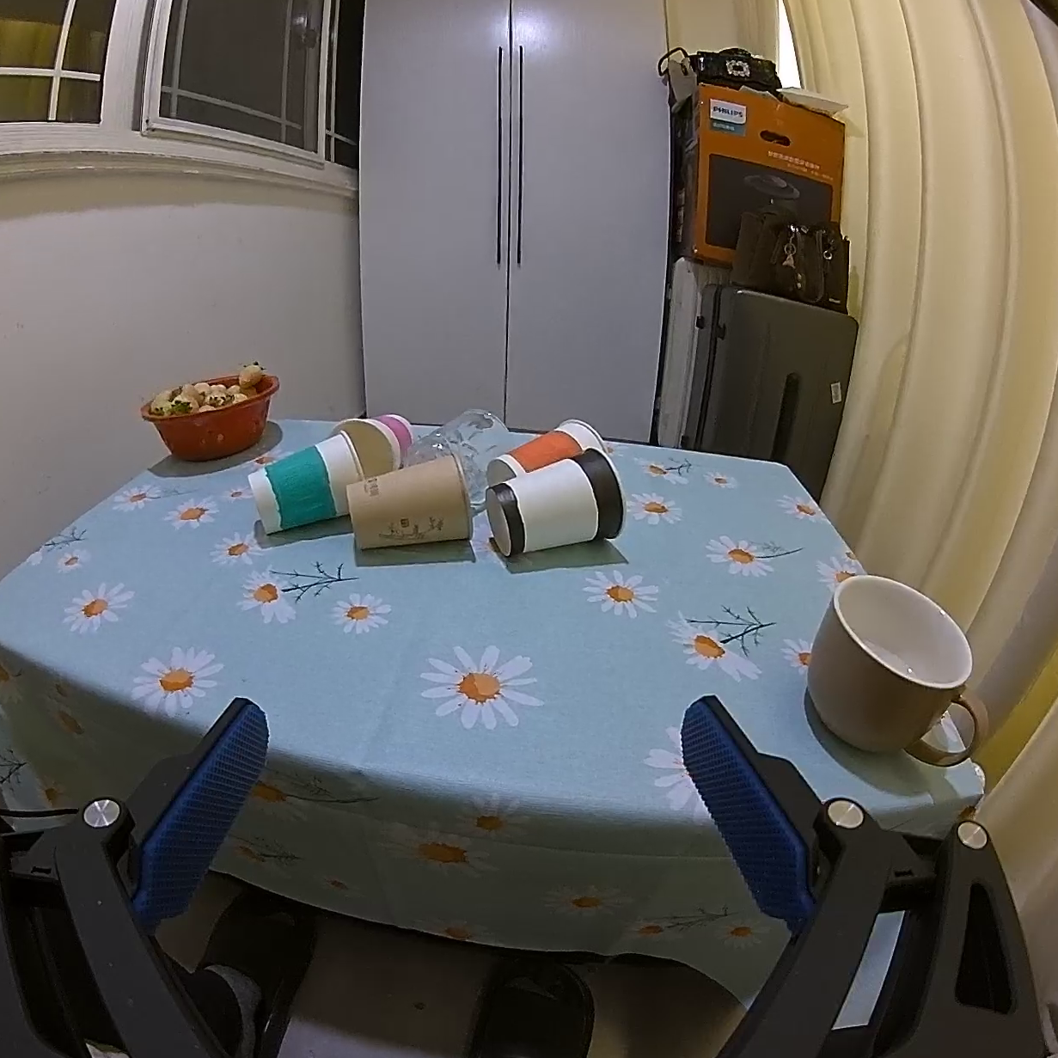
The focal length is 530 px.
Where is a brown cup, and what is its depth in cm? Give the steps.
Location: (417, 504)
Edge pixels: (351, 516), (466, 495)
Size in pixels = sqrt((466 - 351)**2 + (516 - 495)**2) = 117 px
Actual size ~ 8.5 cm
Depth = focal length * actual size / size in pixels = 530 * 8.5 / 117 = 38.5 cm
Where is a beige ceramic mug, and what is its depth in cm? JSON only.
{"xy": [899, 651], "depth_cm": 25.6}
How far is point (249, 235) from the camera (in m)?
1.013
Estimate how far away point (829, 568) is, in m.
0.390
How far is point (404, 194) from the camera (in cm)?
141.0
